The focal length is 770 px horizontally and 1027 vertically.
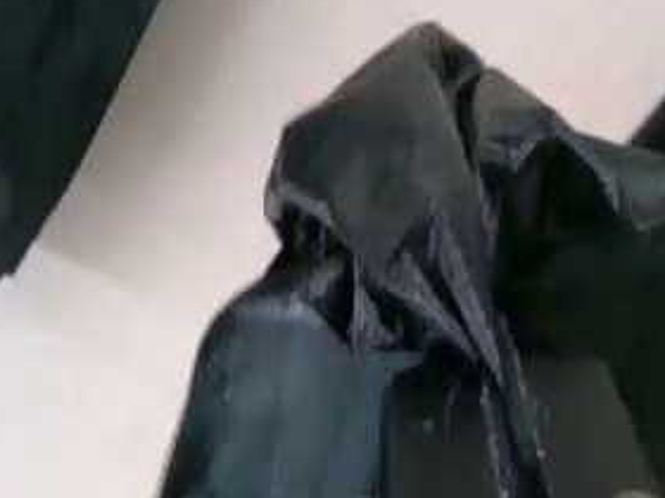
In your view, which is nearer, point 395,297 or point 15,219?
point 395,297

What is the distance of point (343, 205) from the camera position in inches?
5.16

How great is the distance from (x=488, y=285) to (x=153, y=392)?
0.583 meters

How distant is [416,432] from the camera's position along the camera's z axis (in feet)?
0.355

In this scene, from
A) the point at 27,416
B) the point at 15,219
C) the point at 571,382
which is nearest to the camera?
the point at 571,382

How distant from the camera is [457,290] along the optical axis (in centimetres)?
11.5

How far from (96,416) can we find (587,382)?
0.614 metres

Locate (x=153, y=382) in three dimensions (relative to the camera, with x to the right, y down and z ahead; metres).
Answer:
(-0.150, 0.086, 0.662)

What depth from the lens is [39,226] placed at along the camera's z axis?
520 mm

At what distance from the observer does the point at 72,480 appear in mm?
700

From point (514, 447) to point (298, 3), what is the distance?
0.445 m

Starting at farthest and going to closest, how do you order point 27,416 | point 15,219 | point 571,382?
point 27,416, point 15,219, point 571,382

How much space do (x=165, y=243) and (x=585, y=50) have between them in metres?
0.333

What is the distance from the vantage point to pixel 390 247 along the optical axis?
0.400 feet

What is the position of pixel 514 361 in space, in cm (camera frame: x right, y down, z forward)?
(2.7, 1.3, 11.3)

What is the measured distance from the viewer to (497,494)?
97mm

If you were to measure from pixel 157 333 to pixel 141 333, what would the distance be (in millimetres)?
13

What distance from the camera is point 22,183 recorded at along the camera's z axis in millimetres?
502

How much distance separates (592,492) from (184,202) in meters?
0.512

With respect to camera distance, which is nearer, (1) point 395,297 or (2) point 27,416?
(1) point 395,297

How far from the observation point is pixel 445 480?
0.100 m

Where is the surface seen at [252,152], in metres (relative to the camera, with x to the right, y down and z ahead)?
(-0.056, -0.051, 0.570)
